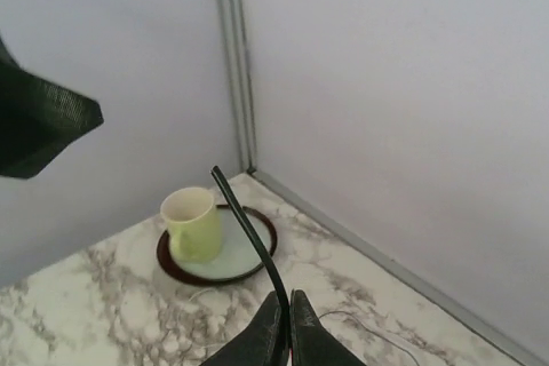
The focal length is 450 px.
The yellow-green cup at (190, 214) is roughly 78mm across.
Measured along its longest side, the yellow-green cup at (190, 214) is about 117mm.
